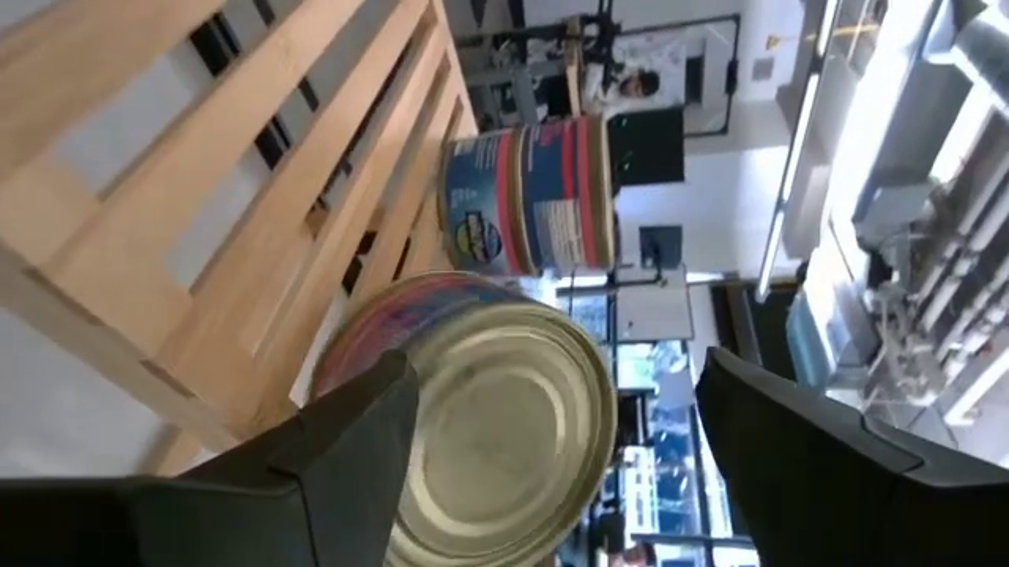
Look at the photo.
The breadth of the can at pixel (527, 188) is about 8.4 cm.
